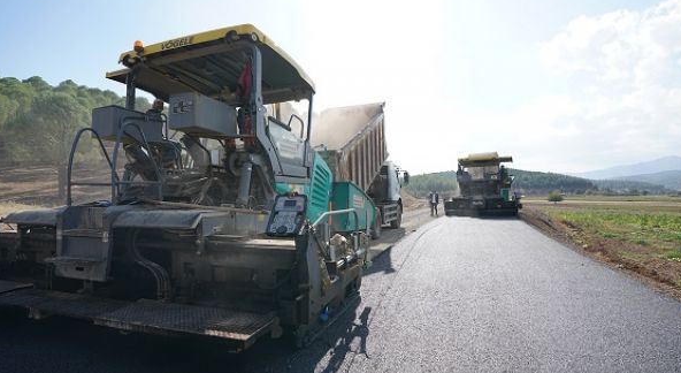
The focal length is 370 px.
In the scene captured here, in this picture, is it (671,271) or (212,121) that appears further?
(671,271)

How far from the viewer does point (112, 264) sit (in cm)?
324

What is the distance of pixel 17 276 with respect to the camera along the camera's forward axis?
3773 mm

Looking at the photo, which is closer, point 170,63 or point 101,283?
point 101,283

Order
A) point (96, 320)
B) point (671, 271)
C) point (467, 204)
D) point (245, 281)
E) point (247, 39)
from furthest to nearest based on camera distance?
point (467, 204) > point (671, 271) > point (247, 39) > point (245, 281) > point (96, 320)

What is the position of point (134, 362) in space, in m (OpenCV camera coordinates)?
(-1.50, 1.28, 2.70)

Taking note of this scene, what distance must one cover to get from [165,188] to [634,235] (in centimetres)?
1317

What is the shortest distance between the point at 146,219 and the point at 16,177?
144 feet

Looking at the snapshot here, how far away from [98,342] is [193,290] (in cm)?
88

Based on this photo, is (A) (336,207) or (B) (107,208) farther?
(A) (336,207)

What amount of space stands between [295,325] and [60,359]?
176 centimetres

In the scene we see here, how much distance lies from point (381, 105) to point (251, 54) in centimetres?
780

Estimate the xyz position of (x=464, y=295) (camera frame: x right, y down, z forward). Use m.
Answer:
(1.58, 1.39, 4.66)

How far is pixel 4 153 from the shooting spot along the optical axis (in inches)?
1622

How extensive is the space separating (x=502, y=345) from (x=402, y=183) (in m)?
11.2

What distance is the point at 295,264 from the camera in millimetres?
2685

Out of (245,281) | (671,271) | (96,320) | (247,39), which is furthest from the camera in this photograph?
(671,271)

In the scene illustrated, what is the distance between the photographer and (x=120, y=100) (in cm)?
4256

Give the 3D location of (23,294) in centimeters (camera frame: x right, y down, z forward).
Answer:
(-267, 91, 314)

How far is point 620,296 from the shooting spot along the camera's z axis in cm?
462

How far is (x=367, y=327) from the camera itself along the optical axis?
3.54 m

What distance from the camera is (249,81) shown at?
3677 millimetres

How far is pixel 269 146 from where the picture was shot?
386cm
